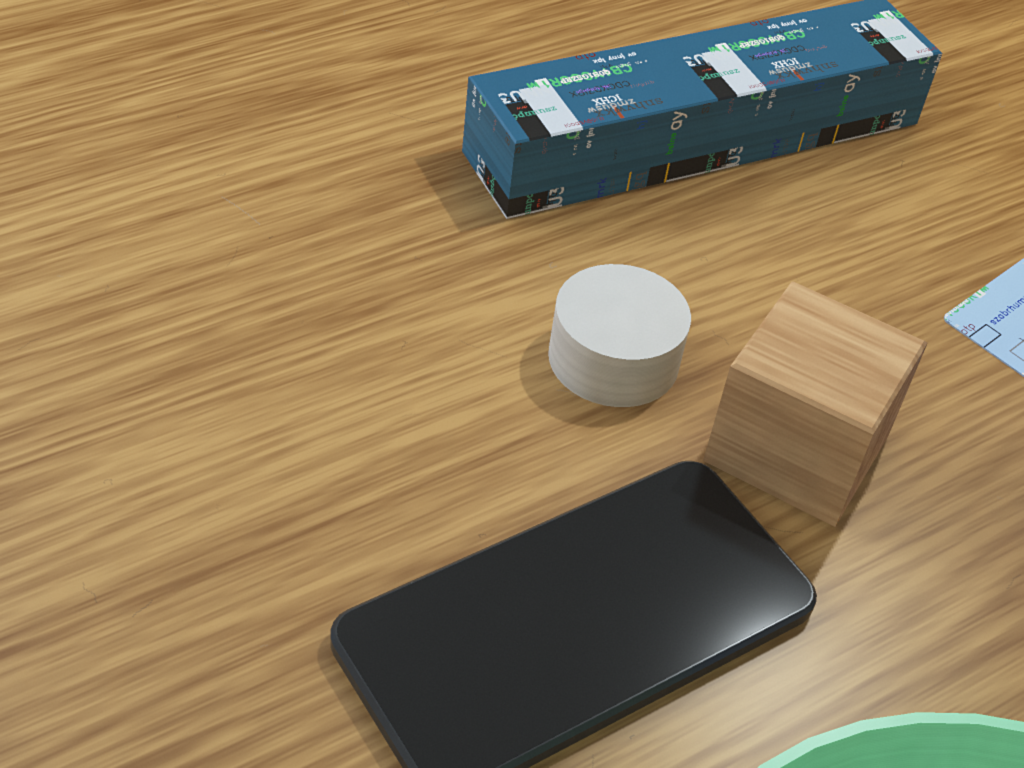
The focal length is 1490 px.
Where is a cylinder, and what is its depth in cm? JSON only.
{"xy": [618, 335], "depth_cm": 51.9}
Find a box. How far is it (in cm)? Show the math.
Location: (693, 104)
Opposite edges: (463, 152), (940, 57)
Apparent size = sqrt((940 - 463)^2 + (152 - 57)^2) = 486 px
True size: about 20.9 cm
Depth = focal length * true size / apparent size = 1490 * 20.9 / 486 = 64.1 cm
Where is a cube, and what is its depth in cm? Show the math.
Location: (812, 401)
Opposite edges: (764, 491), (854, 310)
Apparent size = sqrt((854 - 764)^2 + (491 - 310)^2) = 202 px
True size: about 6.8 cm
Depth = focal length * true size / apparent size = 1490 * 6.8 / 202 = 50.2 cm
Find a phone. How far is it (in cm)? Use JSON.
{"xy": [570, 623], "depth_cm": 45.5}
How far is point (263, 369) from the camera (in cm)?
52.6
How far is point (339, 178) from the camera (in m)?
0.601
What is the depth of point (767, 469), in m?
0.499
